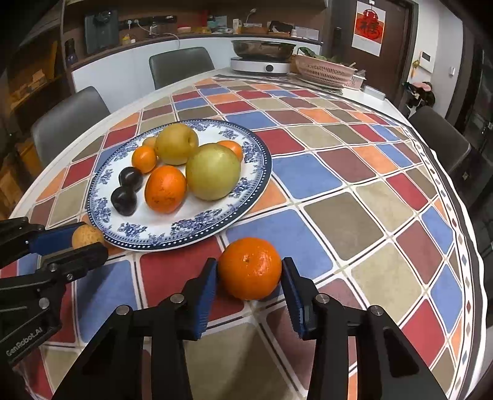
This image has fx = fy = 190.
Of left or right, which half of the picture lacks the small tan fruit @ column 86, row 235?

Right

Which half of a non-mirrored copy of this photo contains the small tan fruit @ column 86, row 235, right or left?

Left

